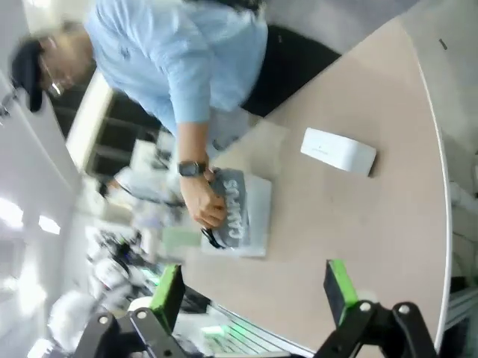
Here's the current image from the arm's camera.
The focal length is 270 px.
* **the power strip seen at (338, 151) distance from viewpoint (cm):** 39
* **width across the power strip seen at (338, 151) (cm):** 5
